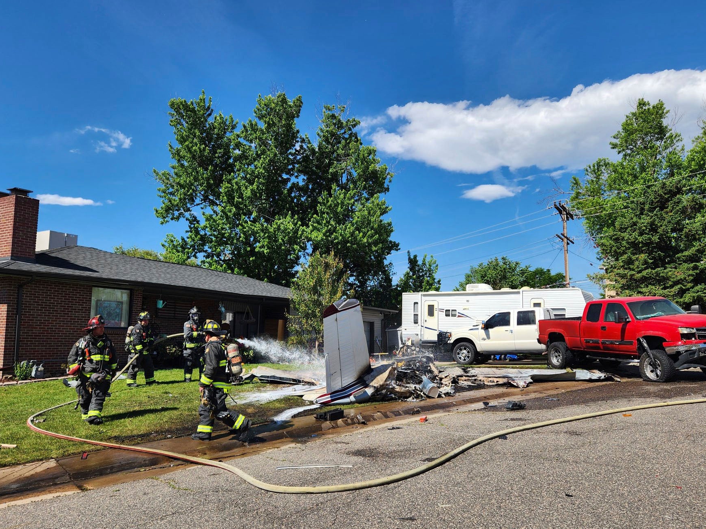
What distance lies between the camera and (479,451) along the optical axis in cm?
557

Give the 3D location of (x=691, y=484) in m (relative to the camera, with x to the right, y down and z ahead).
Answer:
(2.85, 1.86, 4.04)

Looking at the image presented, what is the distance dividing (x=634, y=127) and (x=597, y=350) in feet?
94.3

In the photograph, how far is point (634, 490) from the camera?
13.1 feet

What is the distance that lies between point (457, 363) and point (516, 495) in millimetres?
13623

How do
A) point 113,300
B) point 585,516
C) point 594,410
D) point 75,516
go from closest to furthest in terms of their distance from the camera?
1. point 585,516
2. point 75,516
3. point 594,410
4. point 113,300

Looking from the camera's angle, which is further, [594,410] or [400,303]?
[400,303]

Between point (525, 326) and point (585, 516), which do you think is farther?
point (525, 326)

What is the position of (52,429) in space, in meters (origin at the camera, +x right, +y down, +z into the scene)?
(-4.55, 2.50, 7.63)

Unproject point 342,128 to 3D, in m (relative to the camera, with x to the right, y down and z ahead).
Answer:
(-0.72, -9.48, 34.27)

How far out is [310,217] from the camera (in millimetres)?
30659

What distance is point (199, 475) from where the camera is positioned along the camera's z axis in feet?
17.5

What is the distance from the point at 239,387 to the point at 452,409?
18.2ft

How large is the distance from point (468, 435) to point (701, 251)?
73.4 feet

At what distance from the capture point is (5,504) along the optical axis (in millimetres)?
4672

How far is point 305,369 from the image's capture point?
1686 cm

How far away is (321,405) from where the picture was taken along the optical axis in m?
9.78

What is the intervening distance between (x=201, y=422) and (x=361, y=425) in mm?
2477

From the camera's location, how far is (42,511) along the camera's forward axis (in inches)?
172

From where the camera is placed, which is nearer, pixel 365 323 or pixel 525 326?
pixel 525 326

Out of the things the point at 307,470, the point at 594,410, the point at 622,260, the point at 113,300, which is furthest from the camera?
the point at 622,260

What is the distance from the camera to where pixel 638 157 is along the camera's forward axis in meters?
34.4

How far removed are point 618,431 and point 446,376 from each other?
19.7ft
